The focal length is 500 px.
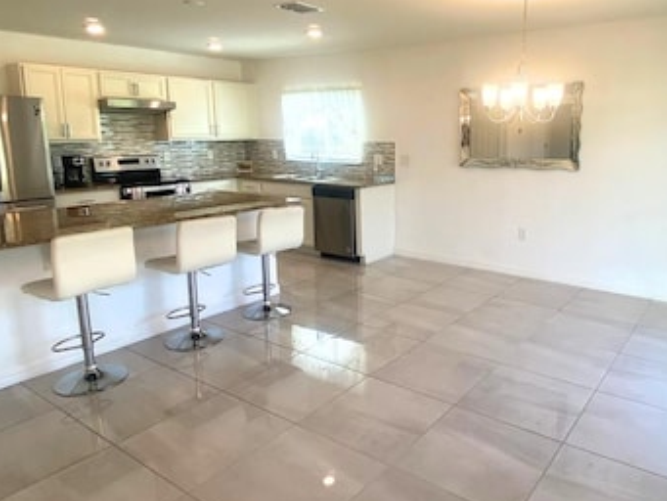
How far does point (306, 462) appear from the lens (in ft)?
8.15

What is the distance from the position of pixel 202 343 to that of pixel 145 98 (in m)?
3.59

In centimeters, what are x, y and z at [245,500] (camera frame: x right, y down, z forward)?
(-34, 105, 230)

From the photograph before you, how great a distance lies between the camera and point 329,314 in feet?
14.2

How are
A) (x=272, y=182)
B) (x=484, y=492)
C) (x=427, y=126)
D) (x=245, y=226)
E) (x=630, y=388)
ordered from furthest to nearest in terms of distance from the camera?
1. (x=272, y=182)
2. (x=427, y=126)
3. (x=245, y=226)
4. (x=630, y=388)
5. (x=484, y=492)

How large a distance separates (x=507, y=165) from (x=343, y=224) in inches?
79.2

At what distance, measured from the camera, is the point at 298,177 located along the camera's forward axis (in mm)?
6940

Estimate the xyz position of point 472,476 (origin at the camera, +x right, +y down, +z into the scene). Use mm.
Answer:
(657, 1027, 2263)

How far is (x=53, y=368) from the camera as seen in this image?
366cm

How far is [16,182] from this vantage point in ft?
16.9

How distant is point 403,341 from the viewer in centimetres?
369

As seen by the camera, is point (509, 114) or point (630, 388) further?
point (509, 114)

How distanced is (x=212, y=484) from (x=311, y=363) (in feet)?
3.80

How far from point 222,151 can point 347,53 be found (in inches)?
100.0

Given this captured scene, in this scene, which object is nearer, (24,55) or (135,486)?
(135,486)

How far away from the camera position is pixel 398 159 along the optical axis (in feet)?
19.4

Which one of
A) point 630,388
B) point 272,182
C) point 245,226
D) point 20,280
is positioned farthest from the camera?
point 272,182

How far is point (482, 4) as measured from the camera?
11.6 ft

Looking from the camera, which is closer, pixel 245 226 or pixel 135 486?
pixel 135 486

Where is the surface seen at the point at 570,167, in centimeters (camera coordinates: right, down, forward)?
(231, -81, 440)

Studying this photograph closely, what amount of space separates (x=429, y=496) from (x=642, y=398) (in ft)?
4.89

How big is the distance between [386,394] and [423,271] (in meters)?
2.61

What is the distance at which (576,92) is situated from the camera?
4.22 meters
